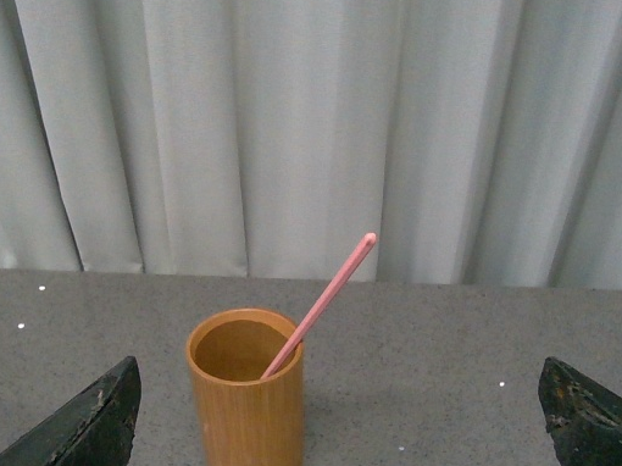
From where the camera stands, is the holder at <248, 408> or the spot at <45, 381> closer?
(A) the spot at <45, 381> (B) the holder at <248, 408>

B

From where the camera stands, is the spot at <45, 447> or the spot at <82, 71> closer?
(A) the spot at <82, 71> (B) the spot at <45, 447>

B

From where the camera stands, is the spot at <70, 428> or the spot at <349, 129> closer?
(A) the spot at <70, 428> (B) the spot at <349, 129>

A

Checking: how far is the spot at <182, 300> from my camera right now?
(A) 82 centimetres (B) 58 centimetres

B

